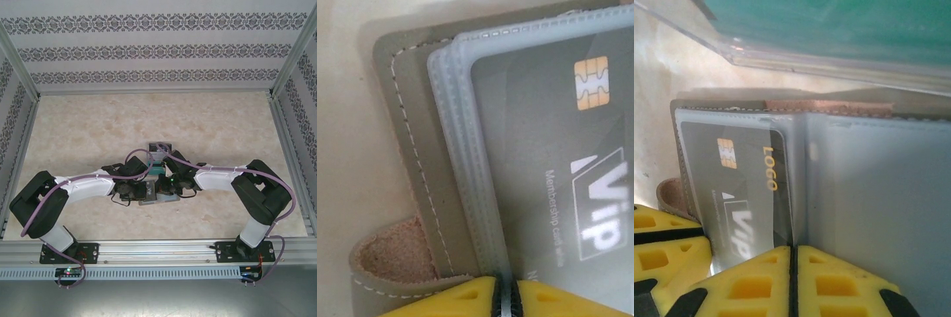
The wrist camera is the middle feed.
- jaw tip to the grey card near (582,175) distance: 3.8 centimetres
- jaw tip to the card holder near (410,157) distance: 4.6 centimetres
